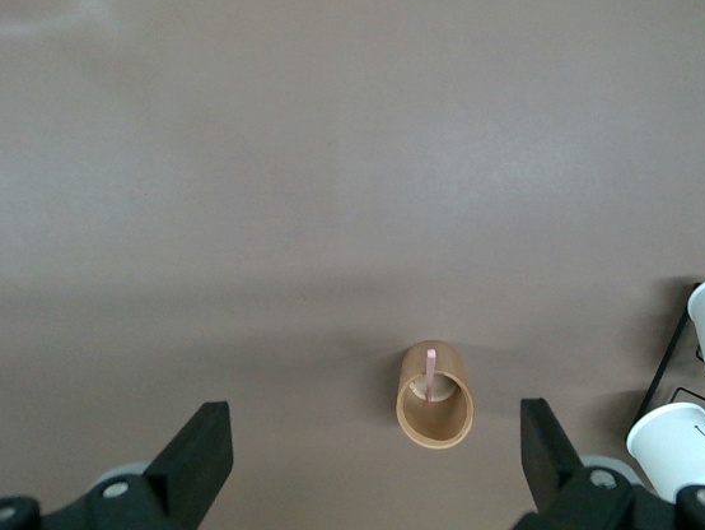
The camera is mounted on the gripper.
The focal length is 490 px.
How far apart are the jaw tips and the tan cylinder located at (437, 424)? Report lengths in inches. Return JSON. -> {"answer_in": 16.4}
